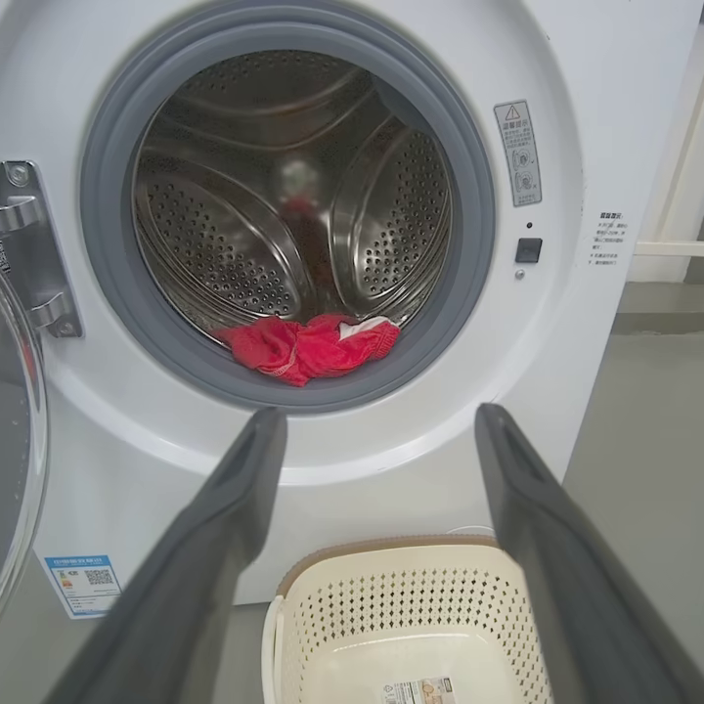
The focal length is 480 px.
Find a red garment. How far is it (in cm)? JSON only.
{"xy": [293, 350], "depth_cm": 50.0}
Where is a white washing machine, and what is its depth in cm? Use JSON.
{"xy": [297, 159], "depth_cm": 68.7}
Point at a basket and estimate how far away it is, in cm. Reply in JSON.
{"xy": [398, 617], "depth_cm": 55.8}
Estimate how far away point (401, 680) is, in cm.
52.3
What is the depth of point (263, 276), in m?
0.760
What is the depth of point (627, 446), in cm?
88.4
